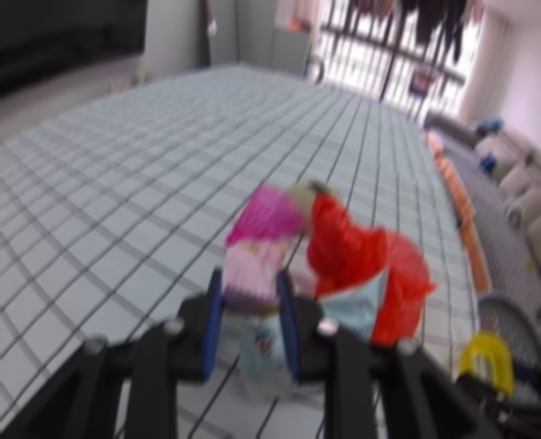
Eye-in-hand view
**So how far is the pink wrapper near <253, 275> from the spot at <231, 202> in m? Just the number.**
0.200

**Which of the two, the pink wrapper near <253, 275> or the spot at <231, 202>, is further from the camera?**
spot at <231, 202>

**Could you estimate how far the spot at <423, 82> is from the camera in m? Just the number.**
2.558

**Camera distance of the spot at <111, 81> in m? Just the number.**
1.218

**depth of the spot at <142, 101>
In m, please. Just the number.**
0.528

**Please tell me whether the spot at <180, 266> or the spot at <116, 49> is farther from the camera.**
spot at <116, 49>

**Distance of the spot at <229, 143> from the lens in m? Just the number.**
0.419

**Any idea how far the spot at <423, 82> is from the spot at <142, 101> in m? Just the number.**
3.332

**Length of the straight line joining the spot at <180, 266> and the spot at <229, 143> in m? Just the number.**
0.257

